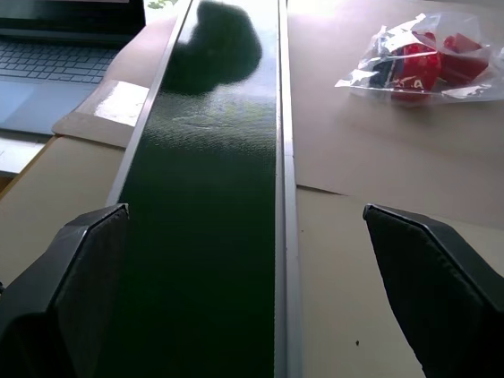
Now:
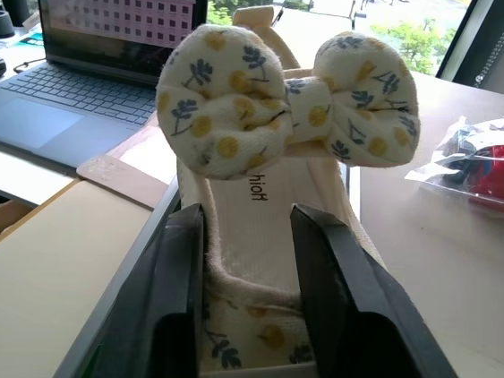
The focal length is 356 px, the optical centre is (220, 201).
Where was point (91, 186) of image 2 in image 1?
[68, 141]
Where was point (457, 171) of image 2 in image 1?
[376, 72]
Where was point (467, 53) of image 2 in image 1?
out of view
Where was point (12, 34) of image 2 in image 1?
out of view
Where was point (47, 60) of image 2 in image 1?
out of view
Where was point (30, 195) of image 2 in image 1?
[10, 165]
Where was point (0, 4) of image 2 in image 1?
out of view
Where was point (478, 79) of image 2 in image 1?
out of view
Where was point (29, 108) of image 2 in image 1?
out of view
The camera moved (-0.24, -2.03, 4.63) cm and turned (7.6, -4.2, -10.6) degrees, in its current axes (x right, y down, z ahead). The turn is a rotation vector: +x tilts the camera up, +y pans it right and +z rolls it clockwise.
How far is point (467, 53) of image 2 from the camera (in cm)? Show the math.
In image 1: out of view, so can't triangulate
Estimated depth ≈ 63.5 cm
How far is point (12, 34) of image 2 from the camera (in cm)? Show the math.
In image 1: out of view, so can't triangulate
Estimated depth ≈ 83.7 cm
